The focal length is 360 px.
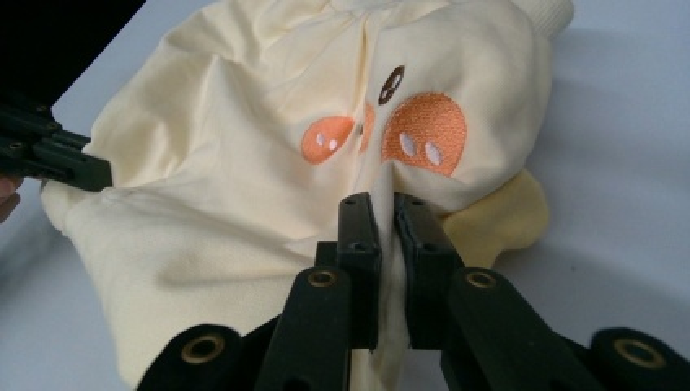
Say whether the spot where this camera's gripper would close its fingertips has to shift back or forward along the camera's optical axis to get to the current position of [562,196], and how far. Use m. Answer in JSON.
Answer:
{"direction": "forward", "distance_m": 0.022}

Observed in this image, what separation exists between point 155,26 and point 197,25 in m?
0.238

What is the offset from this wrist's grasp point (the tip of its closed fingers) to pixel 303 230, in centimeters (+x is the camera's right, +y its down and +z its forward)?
(-2.7, 0.9, 4.3)

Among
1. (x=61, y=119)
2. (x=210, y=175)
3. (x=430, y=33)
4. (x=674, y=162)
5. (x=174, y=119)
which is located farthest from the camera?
(x=61, y=119)

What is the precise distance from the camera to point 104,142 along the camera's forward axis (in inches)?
8.58

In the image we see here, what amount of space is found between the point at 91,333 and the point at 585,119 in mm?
295

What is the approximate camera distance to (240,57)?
9.58 inches

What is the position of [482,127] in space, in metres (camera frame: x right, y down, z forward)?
(0.036, -0.018, 0.093)

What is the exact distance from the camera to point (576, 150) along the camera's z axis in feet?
0.457

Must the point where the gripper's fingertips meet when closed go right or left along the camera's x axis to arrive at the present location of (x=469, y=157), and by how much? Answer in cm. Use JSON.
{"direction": "right", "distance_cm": 2.5}

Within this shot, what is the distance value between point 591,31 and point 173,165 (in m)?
0.241

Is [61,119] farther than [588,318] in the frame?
Yes

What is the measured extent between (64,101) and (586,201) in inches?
22.51

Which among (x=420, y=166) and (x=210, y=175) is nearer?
(x=420, y=166)

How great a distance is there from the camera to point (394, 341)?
0.078 meters

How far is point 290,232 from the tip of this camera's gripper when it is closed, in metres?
0.058

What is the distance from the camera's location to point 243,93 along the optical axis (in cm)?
22.7

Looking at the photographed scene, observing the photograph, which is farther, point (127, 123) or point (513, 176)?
point (127, 123)

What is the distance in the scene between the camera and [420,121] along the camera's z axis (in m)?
0.098

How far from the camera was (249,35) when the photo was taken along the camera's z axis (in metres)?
0.249

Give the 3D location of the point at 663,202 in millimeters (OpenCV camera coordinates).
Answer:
(108, 3, 118)

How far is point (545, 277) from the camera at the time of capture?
0.406 feet

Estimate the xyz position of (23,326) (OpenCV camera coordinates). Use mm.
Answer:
(-239, 98, 263)

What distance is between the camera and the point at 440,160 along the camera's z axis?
9.7 centimetres

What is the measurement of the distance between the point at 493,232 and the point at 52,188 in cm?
27.5

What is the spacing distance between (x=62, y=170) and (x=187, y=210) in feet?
0.316

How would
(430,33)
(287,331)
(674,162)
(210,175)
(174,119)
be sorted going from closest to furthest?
(287,331)
(430,33)
(674,162)
(210,175)
(174,119)
